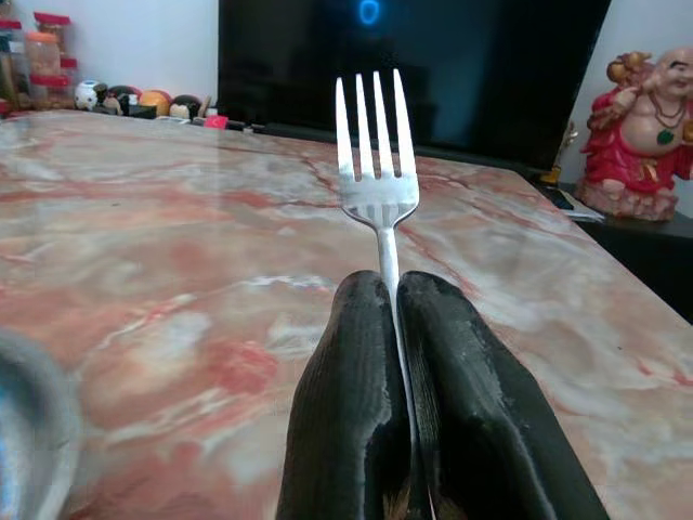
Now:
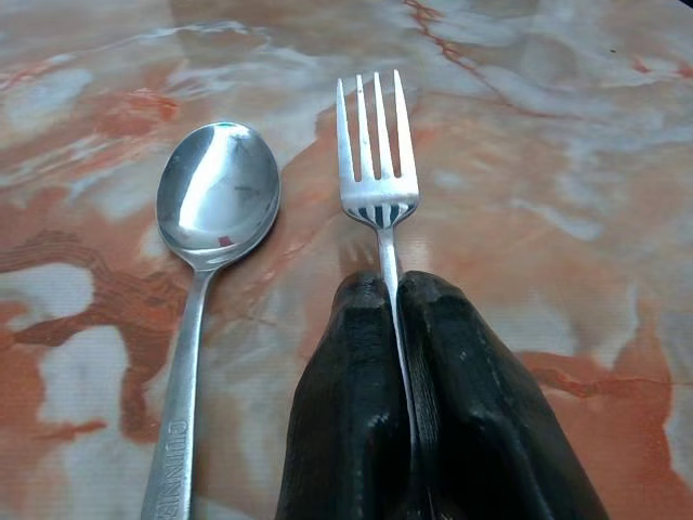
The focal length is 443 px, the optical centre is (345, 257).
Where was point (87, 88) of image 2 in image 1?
[206, 334]
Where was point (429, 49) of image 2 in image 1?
hidden
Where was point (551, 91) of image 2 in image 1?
[577, 387]
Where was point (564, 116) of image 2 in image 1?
[591, 416]
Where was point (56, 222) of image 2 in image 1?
[195, 483]
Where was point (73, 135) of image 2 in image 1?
[200, 385]
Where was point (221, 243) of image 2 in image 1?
out of view
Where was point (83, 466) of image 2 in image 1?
out of view
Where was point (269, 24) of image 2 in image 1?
hidden
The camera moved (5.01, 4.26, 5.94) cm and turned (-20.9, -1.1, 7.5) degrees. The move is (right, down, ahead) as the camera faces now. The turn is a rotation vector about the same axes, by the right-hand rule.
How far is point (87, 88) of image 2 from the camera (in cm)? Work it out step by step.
Match in image 1: (206, 334)
Lens distortion: small
With the camera's turn undone = (206, 334) rotated by (20.9, 1.1, -7.5) degrees = (216, 188)
Disparity in x = 216 - 87 = 129 px
Pixels from centre = 216 - 345 = -129 px
Depth = (focal length × move right - pixels from centre × move ahead) / disparity = (443 × 5.01 - (-129) × 5.94) / 129 = (2219.43 - (-766.26)) / 129 = 2985.69 / 129 = 23.1 cm
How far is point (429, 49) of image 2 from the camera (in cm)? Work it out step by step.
Match in image 1: hidden, so can't triangulate
Depth by eye ≈ 25.8 cm
